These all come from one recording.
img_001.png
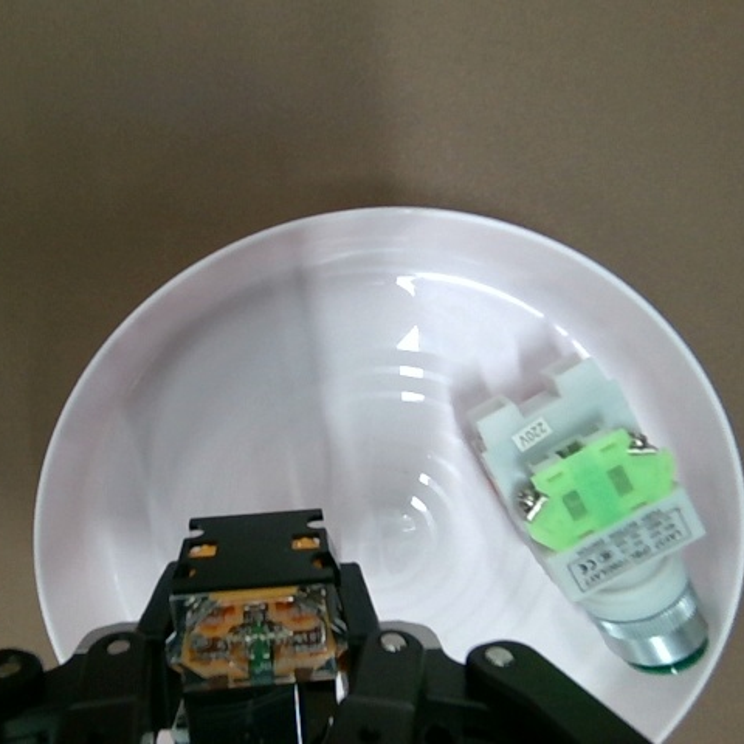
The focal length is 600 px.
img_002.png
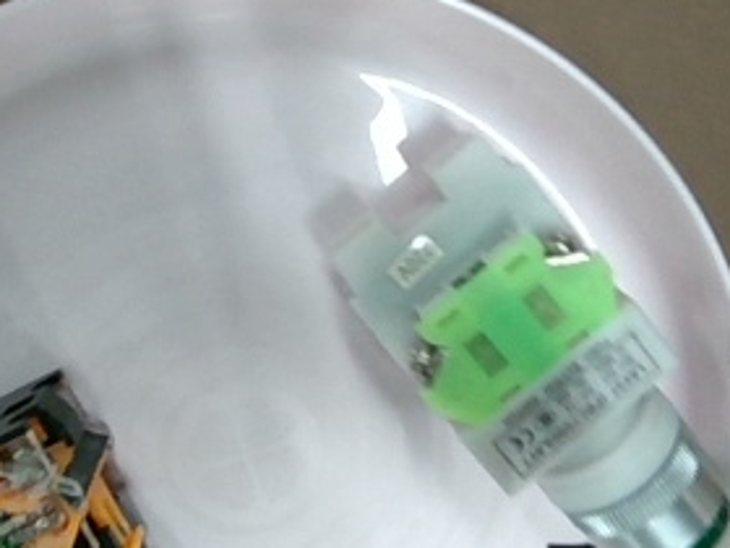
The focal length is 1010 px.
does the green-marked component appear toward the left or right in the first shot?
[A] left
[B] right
[B] right
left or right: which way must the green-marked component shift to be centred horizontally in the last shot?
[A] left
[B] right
[A] left
